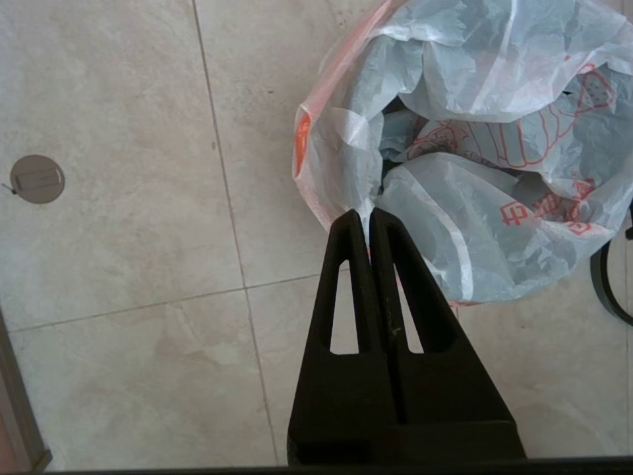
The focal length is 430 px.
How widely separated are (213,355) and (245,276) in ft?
0.401

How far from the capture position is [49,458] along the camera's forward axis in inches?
23.30

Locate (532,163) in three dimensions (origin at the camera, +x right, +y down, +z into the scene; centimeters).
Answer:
(18.9, -6.4, 36.7)

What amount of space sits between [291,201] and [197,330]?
0.221 metres

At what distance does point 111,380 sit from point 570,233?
0.582 m

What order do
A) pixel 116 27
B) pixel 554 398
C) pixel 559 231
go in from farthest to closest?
pixel 554 398 > pixel 116 27 > pixel 559 231

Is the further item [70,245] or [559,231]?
[70,245]

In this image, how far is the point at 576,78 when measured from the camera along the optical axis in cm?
33.9

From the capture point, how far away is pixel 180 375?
0.601 meters

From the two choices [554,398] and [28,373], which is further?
[554,398]

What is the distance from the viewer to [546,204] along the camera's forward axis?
1.209ft

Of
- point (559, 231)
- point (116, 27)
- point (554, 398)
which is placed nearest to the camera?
point (559, 231)

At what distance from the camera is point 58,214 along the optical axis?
1.801 feet

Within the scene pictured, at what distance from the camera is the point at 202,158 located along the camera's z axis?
0.565 meters

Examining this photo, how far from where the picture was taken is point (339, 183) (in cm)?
31.5

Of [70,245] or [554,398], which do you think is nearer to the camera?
[70,245]

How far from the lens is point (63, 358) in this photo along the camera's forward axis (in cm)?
57.5

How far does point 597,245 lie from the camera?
13.45 inches

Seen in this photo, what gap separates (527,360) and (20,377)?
2.432 ft

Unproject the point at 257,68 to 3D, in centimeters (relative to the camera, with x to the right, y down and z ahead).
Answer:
(-7.6, -21.8, 55.9)

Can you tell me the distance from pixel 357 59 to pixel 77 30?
16.19 inches

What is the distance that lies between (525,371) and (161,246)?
59.3 cm

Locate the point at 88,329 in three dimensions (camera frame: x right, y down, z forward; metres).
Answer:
(-0.303, 0.122, 0.574)
